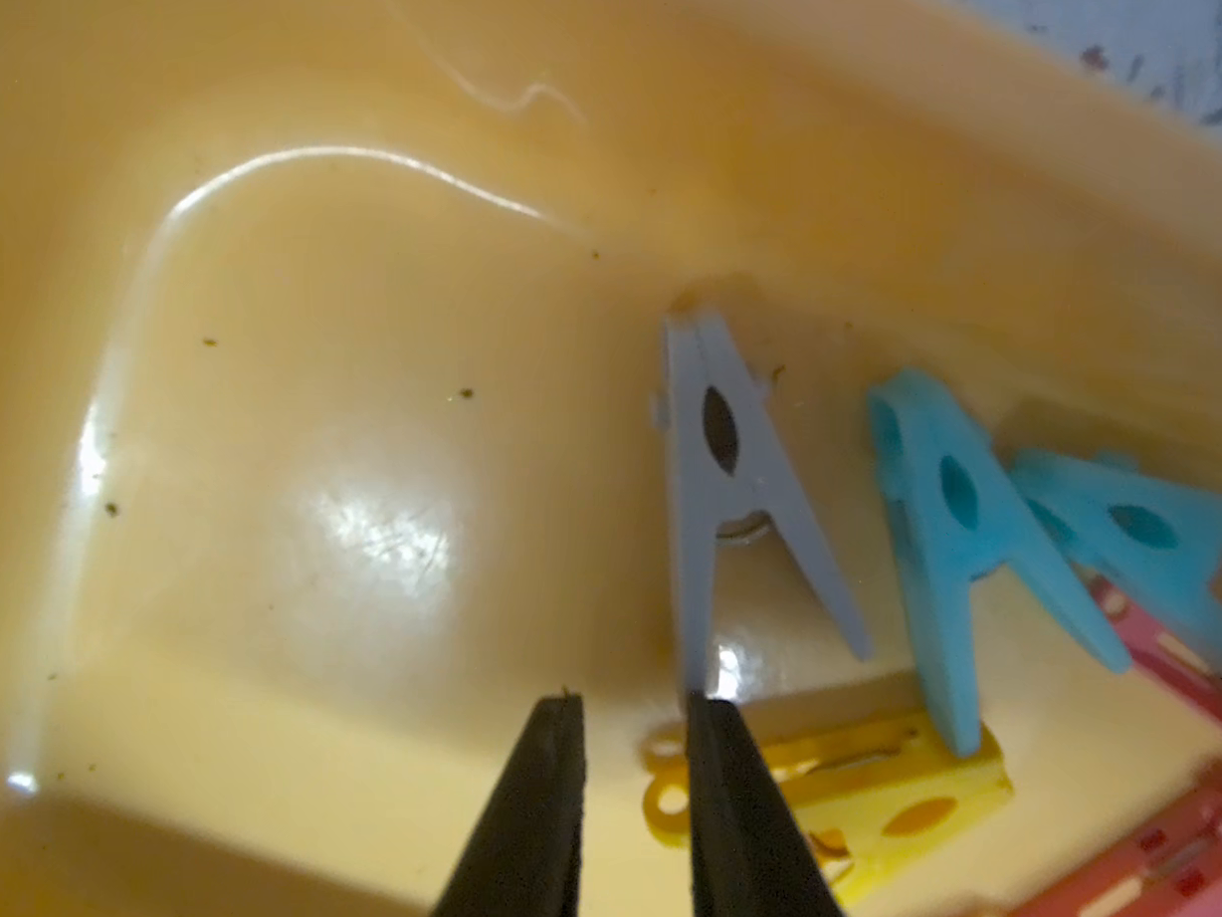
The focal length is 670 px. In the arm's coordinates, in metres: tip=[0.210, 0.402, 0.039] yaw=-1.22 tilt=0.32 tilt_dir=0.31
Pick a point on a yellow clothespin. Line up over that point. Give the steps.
Yellow clothespin: pixel (875, 791)
Spot straight below the gripper: (636, 675)
Offset right in the image ~ 0.036 m
Offset up in the image ~ -0.011 m
Image right, in the arm's axes = (cos(yaw), sin(yaw)) = (cos(-1.22), sin(-1.22)) = (0.344, -0.939)
Image up, in the arm's axes = (-sin(yaw), cos(yaw)) = (0.939, 0.344)
Move = offset right * image right + offset up * image up = 0.036 * (0.344, -0.939) + (-0.011) * (0.939, 0.344) = (0.002, -0.038) m
Goal = tip + move = (0.210, 0.402) + (0.002, -0.038) = (0.212, 0.364) m
Distance to move = sqrt(0.002**2 + (-0.038)**2) = 0.038 m
Already lined up (within 0.02 m)? 0.038 >= 0.02, so no
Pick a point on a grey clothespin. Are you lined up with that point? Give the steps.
Grey clothespin: pixel (730, 489)
Spot straight below the gripper: (636, 675)
Offset right in the image ~ 0.015 m
Offset up in the image ~ 0.031 m
Image right, in the arm's axes = (cos(yaw), sin(yaw)) = (cos(-1.22), sin(-1.22)) = (0.344, -0.939)
Image up, in the arm's axes = (-sin(yaw), cos(yaw)) = (0.939, 0.344)
Move = offset right * image right + offset up * image up = 0.015 * (0.344, -0.939) + 0.031 * (0.939, 0.344) = (0.034, -0.003) m
Goal = tip + move = (0.210, 0.402) + (0.034, -0.003) = (0.244, 0.399) m
Distance to move = sqrt(0.034**2 + (-0.003)**2) = 0.034 m
Lined up (within 0.02 m)? 0.034 >= 0.02, so no
